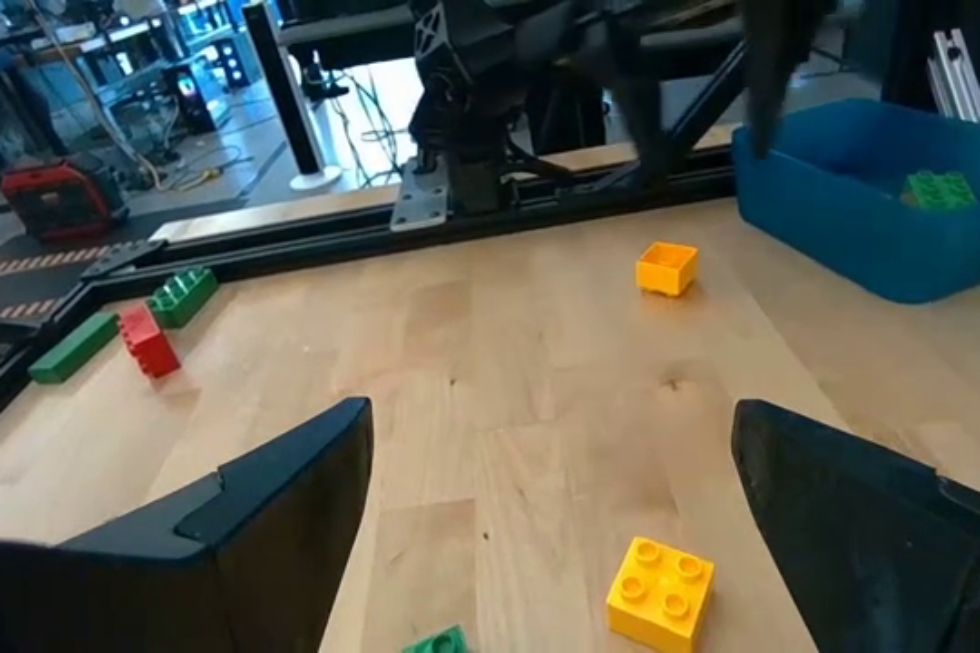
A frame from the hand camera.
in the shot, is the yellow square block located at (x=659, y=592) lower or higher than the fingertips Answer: The yellow square block located at (x=659, y=592) is lower in the shot.
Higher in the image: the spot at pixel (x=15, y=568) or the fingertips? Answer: In the image, the fingertips appear higher than the spot at pixel (x=15, y=568).
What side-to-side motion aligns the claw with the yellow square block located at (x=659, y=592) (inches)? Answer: About 1.9 inches right.
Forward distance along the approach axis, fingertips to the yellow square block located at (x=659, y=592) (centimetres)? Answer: 7.4 centimetres.
